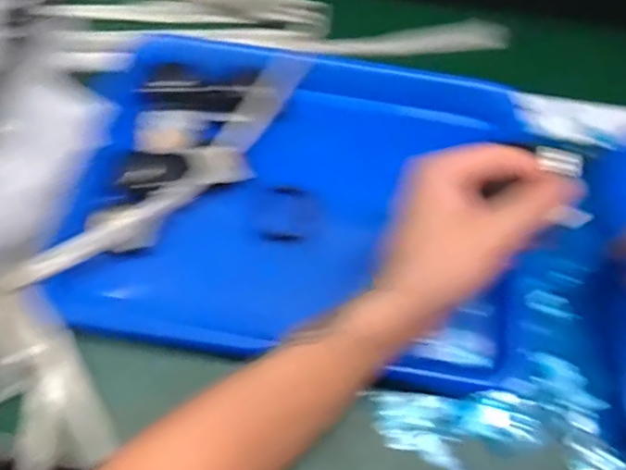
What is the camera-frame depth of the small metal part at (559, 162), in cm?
33.7
